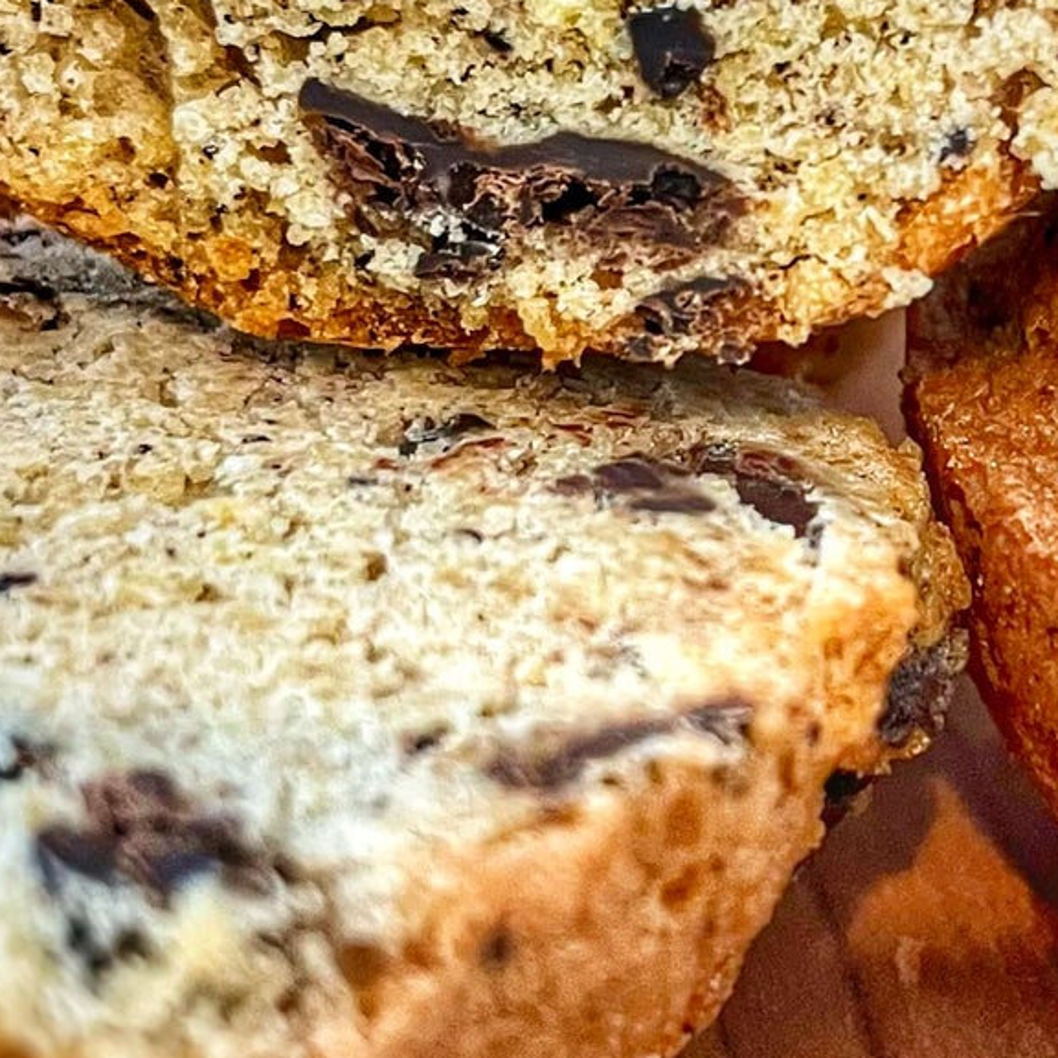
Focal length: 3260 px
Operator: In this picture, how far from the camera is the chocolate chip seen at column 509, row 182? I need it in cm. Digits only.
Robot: 14.5
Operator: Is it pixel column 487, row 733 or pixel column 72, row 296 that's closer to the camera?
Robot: pixel column 487, row 733
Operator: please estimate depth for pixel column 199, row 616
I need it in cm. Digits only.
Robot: 13.4
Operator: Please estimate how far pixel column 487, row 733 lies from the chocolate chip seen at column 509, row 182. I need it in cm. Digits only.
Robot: 2.8
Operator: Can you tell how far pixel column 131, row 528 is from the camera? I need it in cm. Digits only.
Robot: 14.0
